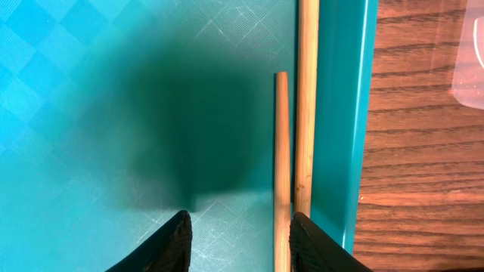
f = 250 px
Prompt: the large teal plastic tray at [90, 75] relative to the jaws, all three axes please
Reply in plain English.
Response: The fingertips need to go 0.058 metres left, 0.053 metres up and 0.023 metres forward.

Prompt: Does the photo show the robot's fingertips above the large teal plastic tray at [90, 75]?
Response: No.

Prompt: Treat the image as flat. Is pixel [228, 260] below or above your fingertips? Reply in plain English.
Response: In the image, pixel [228, 260] is below the fingertips.

